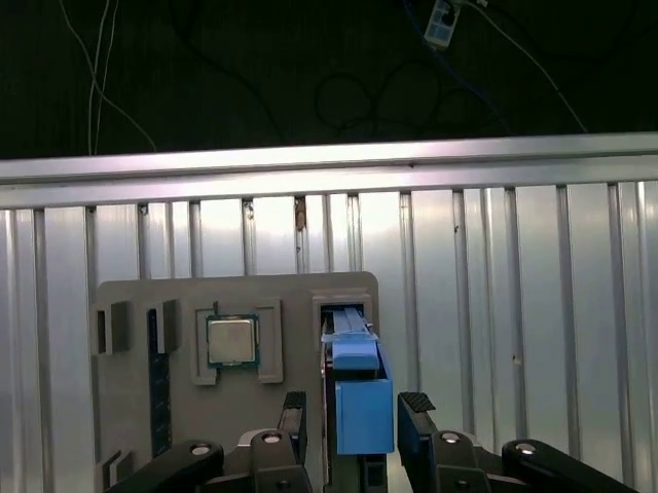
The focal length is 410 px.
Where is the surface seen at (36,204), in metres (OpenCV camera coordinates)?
(-0.222, -0.036, 0.307)

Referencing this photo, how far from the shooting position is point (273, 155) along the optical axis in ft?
1.014

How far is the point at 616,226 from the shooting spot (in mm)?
311

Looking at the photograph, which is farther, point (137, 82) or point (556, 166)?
point (137, 82)

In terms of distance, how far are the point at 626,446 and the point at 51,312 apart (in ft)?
1.470

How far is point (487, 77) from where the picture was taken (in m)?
1.141

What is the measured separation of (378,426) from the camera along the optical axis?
147 mm

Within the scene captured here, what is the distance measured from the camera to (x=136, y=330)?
0.297 m

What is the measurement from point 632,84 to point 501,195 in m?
1.193

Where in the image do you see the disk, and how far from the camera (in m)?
(362,411), 0.147 m

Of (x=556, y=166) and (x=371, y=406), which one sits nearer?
(x=371, y=406)

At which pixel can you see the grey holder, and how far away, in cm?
(258, 294), 29.7 cm

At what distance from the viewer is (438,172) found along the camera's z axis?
310mm

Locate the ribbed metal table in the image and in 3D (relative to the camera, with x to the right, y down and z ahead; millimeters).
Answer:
[492,309], at (126, 43, 308)

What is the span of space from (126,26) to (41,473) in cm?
122.5

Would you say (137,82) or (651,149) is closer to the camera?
(651,149)

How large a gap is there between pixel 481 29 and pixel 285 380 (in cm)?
121.2

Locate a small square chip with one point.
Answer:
(231, 339)

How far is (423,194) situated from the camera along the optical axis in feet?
1.017

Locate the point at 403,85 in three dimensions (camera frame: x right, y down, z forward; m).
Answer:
(0.214, -0.468, 1.138)

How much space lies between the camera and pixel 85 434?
0.997ft
